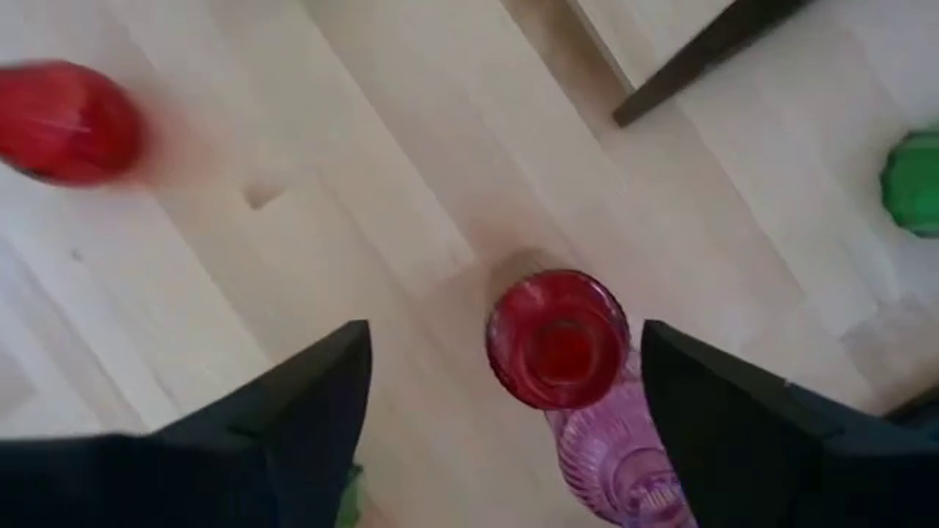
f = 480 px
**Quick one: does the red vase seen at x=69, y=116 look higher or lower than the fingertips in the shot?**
In the shot, the red vase seen at x=69, y=116 appears higher than the fingertips.

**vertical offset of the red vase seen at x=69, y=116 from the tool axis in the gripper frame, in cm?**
Move the gripper 4.2 cm up.

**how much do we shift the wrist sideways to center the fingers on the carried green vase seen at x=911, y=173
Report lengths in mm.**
220 mm to the right or so.

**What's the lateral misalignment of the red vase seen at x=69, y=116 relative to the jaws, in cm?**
21.7 cm to the left or so.

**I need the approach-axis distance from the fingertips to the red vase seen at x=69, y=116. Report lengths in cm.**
That'd be 15.7 cm.

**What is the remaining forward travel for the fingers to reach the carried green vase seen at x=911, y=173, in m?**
Roughly 0.152 m.

